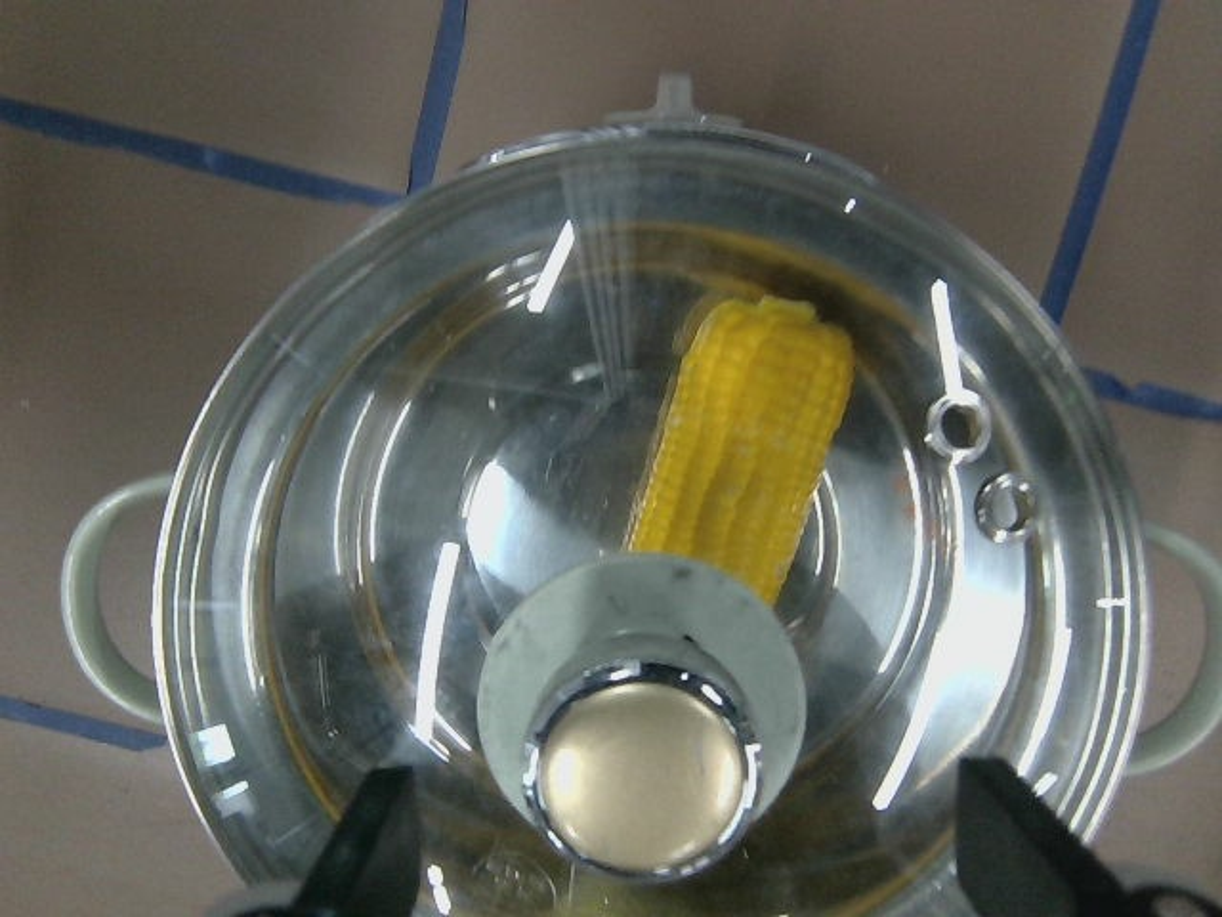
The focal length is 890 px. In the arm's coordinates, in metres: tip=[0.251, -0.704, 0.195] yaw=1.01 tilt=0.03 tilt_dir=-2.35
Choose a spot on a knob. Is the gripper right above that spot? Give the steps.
Knob: pixel (640, 776)
Going straight down, the gripper lands at: (680, 778)
Offset right in the picture ≈ -0.008 m
Offset up in the picture ≈ 0.001 m
Picture right, in the arm's axes = (cos(yaw), sin(yaw)) = (cos(1.01), sin(1.01)) = (0.532, 0.847)
Picture up, in the arm's axes = (-sin(yaw), cos(yaw)) = (-0.847, 0.532)
Move = offset right · picture right + offset up · picture up = -0.008 · (0.532, 0.847) + 0.001 · (-0.847, 0.532) = (-0.005, -0.006) m
New position = tip + move = (0.251, -0.704) + (-0.005, -0.006) = (0.246, -0.710) m
Distance to move = √((-0.005)² + (-0.006)²) = 0.008 m
Lined up (within 0.02 m)? 0.008 < 0.02, so yes
